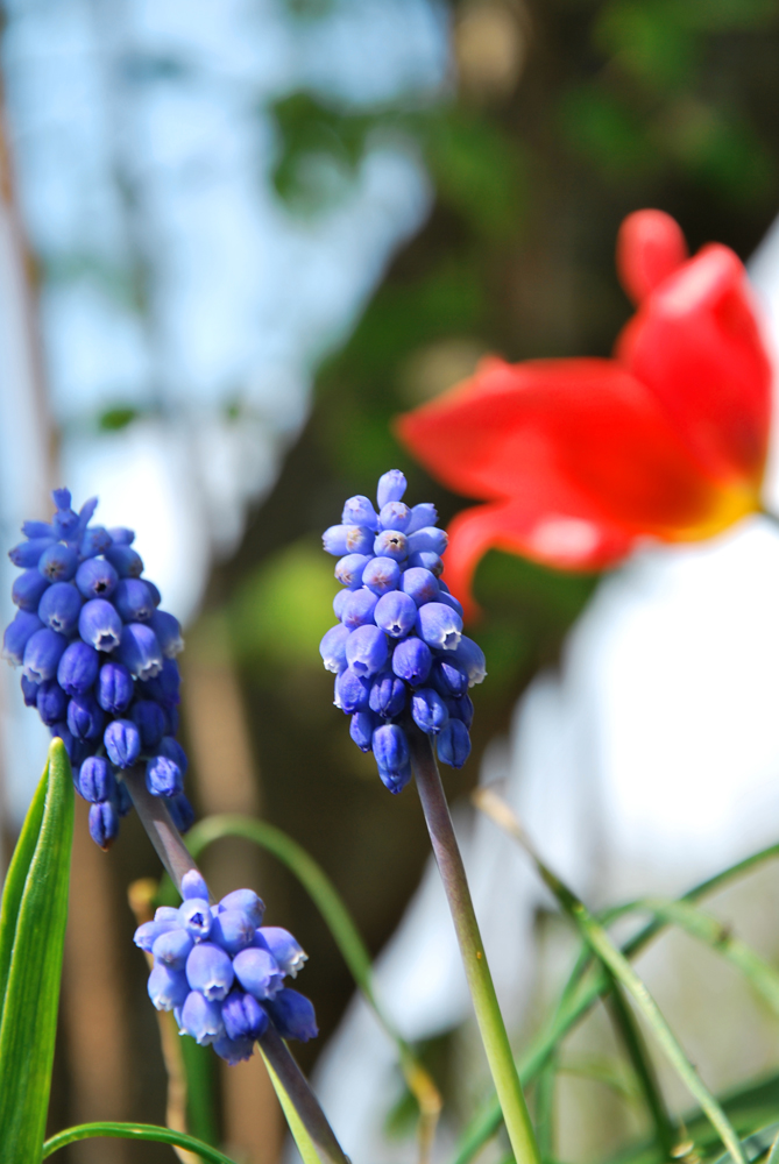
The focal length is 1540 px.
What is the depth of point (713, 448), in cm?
30.3
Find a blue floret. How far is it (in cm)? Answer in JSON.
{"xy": [397, 632], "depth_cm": 17.7}
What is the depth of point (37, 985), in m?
0.180
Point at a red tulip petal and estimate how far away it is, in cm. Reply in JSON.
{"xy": [564, 446], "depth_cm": 29.1}
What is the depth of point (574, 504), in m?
0.301
